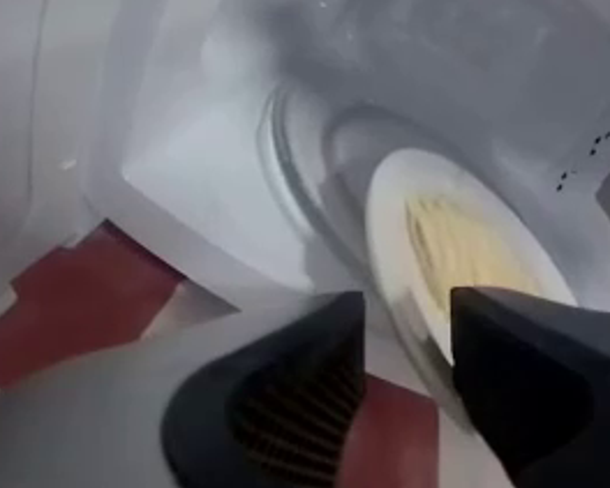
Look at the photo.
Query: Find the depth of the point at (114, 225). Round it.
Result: ~6 inches
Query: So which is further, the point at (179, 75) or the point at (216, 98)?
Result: the point at (216, 98)
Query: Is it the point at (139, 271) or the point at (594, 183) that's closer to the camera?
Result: the point at (139, 271)
